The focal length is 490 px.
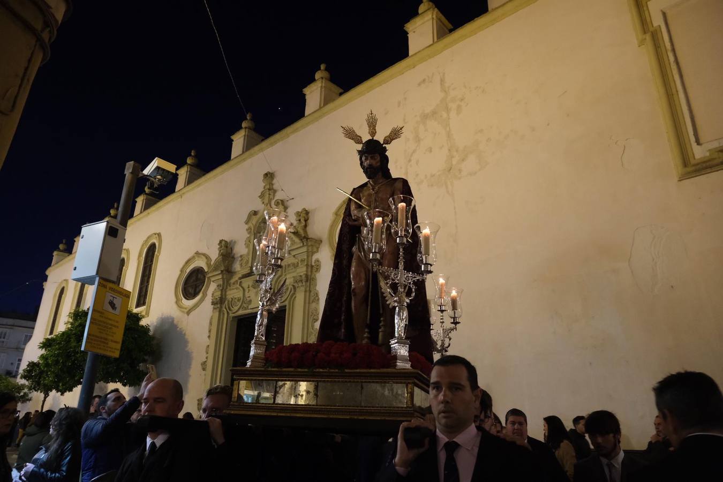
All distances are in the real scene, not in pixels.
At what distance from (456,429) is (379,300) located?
6.78ft

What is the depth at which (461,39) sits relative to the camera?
8477 millimetres

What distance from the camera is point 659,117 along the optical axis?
5941 millimetres

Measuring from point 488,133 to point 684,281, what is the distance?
3.45m

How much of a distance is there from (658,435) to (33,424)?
5490mm

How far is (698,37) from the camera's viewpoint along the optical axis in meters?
5.96

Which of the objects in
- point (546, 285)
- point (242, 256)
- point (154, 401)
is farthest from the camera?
point (242, 256)

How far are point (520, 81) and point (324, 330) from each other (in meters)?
5.51

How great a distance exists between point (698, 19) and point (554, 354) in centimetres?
450

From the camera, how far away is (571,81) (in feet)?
22.6

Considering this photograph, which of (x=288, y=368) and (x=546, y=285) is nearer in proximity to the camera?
(x=288, y=368)

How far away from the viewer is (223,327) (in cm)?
1093

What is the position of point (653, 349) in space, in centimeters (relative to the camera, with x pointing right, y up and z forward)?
(313, -117, 527)

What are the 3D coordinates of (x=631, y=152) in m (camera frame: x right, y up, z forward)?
(3.33, 1.09, 6.05)

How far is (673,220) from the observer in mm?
5520

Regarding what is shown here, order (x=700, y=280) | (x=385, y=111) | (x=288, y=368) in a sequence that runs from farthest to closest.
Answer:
(x=385, y=111) → (x=700, y=280) → (x=288, y=368)

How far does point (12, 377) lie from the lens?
2616cm

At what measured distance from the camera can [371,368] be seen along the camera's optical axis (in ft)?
8.75

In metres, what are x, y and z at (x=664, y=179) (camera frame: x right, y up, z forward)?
(3.53, 0.72, 5.71)

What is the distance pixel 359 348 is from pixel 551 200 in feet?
15.3

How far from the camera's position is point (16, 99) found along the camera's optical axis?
212 cm

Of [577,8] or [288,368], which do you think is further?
[577,8]

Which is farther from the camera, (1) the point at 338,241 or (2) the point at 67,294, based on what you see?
(2) the point at 67,294
